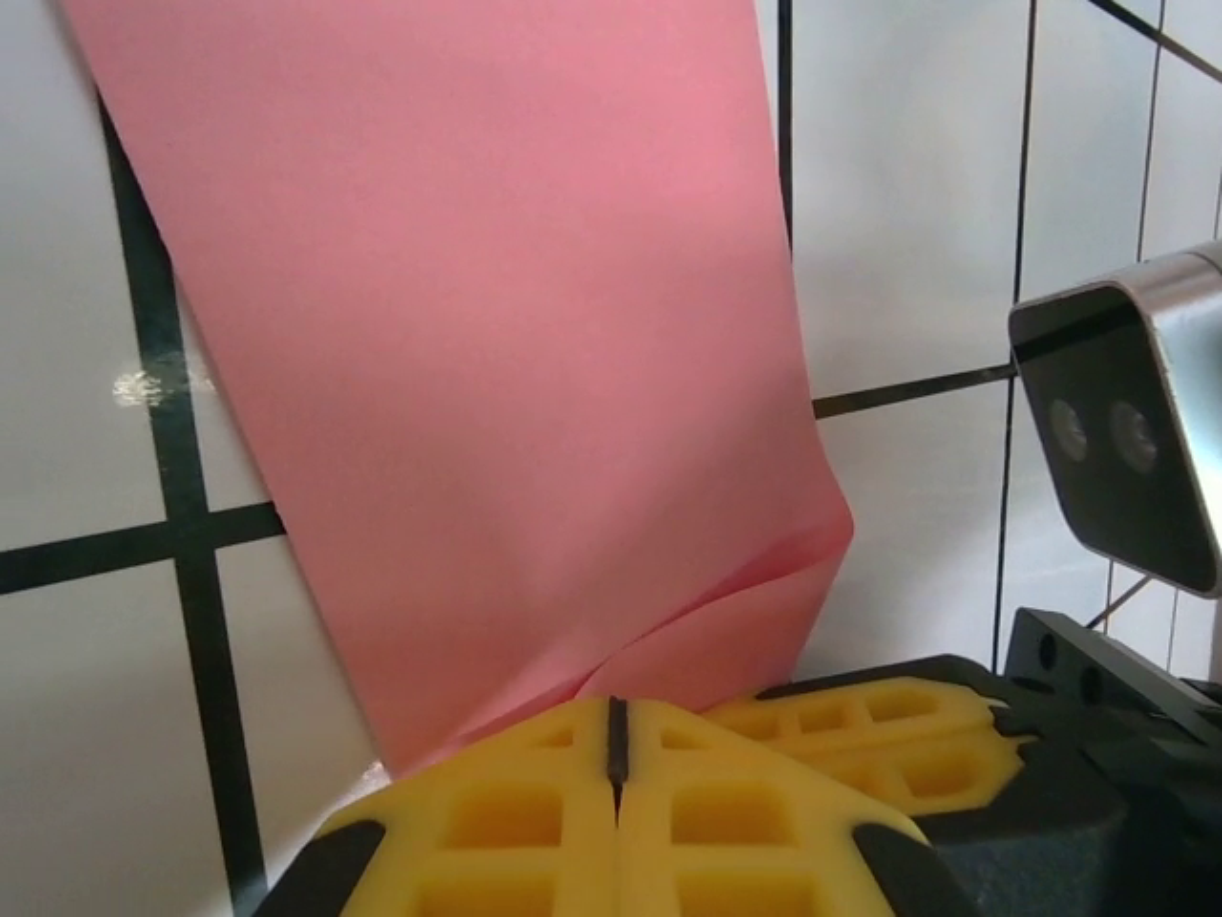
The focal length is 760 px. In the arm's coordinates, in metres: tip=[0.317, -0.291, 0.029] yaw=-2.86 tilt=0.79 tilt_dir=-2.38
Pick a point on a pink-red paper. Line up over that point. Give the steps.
Pink-red paper: pixel (472, 234)
Where the gripper would land: (526, 688)
Gap right in the image ~ -0.008 m
Gap up in the image ~ 0.062 m
Image right, in the arm's axes = (cos(yaw), sin(yaw)) = (cos(-2.86), sin(-2.86)) = (-0.961, -0.278)
Image up, in the arm's axes = (-sin(yaw), cos(yaw)) = (0.278, -0.961)
Move = gap right * image right + gap up * image up = -0.008 * (-0.961, -0.278) + 0.062 * (0.278, -0.961) = (0.025, -0.057) m
Goal = tip + move = (0.317, -0.291) + (0.025, -0.057) = (0.342, -0.348) m
Distance to move = sqrt(0.025**2 + (-0.057)**2) = 0.062 m
Already lined up (within 0.02 m)? 0.062 >= 0.02, so no
